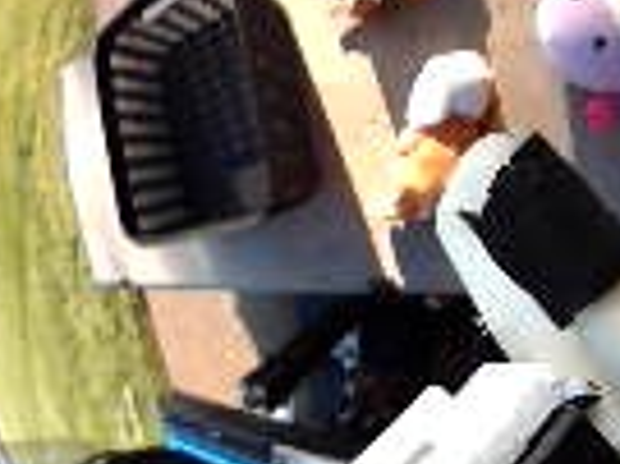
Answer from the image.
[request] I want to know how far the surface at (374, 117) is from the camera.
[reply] 0.4m.
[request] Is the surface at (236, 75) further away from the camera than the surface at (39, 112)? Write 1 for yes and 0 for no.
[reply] 0
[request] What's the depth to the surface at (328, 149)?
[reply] 0.5m.
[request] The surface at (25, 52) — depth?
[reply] 1.9m.
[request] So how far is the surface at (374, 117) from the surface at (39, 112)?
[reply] 2.5m.
